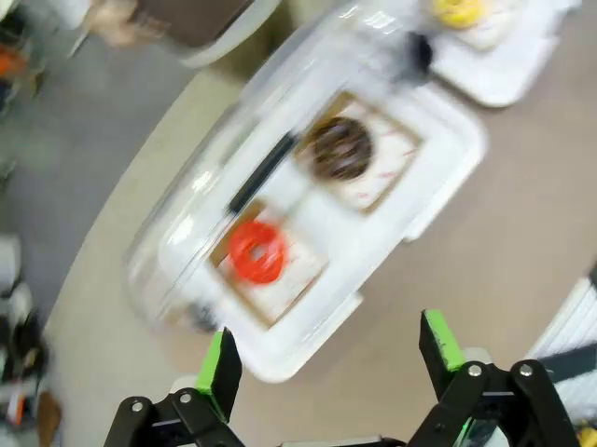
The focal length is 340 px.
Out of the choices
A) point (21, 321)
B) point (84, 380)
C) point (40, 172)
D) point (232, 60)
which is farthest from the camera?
point (40, 172)

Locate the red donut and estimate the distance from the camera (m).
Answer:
(256, 252), 0.473 m

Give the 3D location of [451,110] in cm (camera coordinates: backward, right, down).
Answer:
(-41.3, 21.3, -16.2)

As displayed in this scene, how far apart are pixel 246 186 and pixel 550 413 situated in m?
0.274

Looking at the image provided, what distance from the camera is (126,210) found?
1.744 meters

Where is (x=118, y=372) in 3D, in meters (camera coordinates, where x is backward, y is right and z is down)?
(-1.650, -1.034, 0.843)

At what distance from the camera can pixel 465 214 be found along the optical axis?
422 mm

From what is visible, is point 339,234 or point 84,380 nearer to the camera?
point 339,234

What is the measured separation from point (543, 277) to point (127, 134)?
2110 mm

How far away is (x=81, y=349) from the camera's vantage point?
5.806 feet

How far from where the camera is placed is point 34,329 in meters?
1.963

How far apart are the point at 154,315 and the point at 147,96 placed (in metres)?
1.890

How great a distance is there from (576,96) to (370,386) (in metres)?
0.552

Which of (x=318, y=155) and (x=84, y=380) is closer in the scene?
(x=318, y=155)

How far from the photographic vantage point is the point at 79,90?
211.1cm

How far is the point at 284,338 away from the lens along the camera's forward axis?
0.475 m

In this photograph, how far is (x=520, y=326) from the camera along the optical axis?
1.258 feet

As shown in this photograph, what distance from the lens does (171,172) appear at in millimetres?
1659
